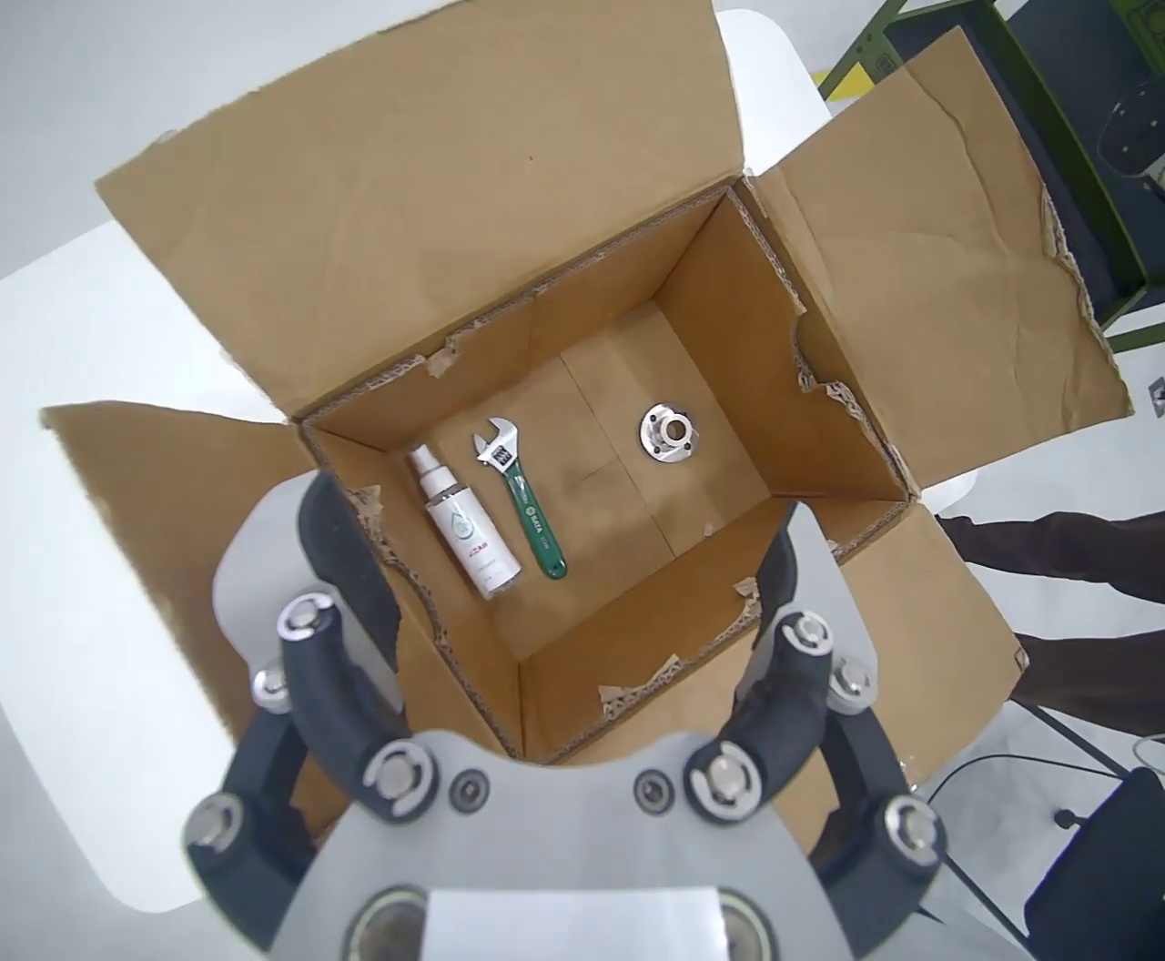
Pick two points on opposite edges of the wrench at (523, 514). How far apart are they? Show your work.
Actual span ≈ 13.2 cm
Endpoints: (494, 436), (545, 574)
Apparent span = √((545 - 494)² + (574 - 436)²) = 147 px
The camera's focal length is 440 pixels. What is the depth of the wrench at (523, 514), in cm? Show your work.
Distance from the camera = focal length · actual span / apparent span = 440 · 13.2 / 147 = 39.5 cm
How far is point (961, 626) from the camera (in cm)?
25.5
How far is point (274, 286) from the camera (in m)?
0.191
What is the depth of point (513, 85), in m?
0.200
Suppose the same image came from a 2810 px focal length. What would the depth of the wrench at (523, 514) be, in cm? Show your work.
Distance from the camera = focal length · actual span / apparent span = 2810 · 13.2 / 147 = 252.3 cm
